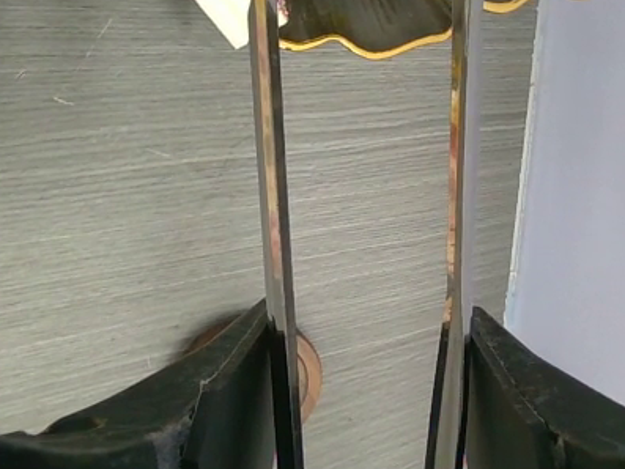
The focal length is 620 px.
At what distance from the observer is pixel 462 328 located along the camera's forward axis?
0.416 ft

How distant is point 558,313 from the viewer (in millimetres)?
477

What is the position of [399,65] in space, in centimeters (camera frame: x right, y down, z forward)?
(5.0, -9.8, 35.3)

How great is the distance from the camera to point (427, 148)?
0.379 metres

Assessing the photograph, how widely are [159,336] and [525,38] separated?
286 mm

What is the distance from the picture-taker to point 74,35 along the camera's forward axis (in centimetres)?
28.3

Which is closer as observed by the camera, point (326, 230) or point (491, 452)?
point (491, 452)

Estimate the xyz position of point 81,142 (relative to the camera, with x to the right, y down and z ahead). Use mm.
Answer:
(-106, -43, 298)

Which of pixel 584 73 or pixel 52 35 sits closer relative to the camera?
pixel 52 35

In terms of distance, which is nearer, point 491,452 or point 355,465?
point 491,452

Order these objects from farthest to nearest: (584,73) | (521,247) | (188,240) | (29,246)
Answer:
1. (521,247)
2. (584,73)
3. (188,240)
4. (29,246)

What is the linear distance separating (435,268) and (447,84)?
12.2 centimetres

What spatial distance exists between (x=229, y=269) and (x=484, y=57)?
202 millimetres

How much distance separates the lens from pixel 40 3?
0.899 feet

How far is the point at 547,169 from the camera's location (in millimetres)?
463

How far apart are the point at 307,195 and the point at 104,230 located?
109mm

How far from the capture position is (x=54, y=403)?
33.1 centimetres

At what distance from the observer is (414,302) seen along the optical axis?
0.413 meters

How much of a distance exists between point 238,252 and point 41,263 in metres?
0.097

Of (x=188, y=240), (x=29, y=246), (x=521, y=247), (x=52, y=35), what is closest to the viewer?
(x=52, y=35)

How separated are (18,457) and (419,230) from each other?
0.362m

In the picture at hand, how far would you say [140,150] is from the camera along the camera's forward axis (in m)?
0.310

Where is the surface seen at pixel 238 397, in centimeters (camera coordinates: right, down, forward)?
(-1.1, 2.6, 9.9)
